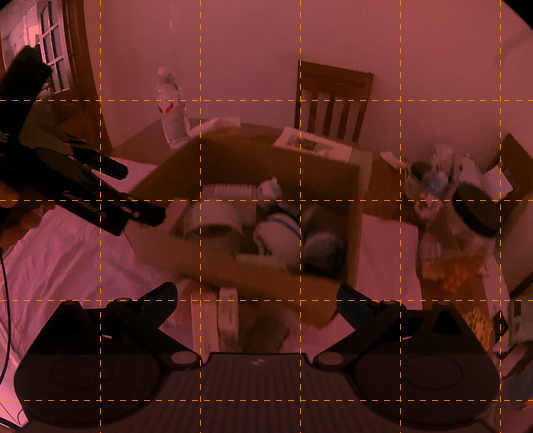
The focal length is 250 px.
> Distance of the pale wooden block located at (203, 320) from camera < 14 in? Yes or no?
Yes.
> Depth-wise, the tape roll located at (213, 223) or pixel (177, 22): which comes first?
The tape roll located at (213, 223).
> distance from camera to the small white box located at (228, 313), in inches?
9.1 in.
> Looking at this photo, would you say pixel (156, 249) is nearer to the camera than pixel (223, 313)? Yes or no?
No.
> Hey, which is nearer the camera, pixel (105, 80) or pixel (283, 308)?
Pixel (283, 308).
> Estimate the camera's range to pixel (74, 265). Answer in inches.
13.1 in.
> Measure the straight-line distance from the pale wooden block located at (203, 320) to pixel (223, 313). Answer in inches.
0.9 in.
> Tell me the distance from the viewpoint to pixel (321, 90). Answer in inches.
42.8 in.
